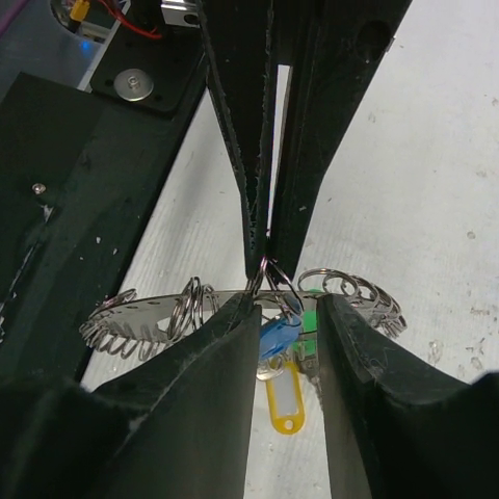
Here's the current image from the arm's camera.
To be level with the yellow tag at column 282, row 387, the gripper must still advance 42mm.
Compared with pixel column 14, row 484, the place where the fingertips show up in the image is higher.
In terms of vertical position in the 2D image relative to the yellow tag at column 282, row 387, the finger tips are further up.
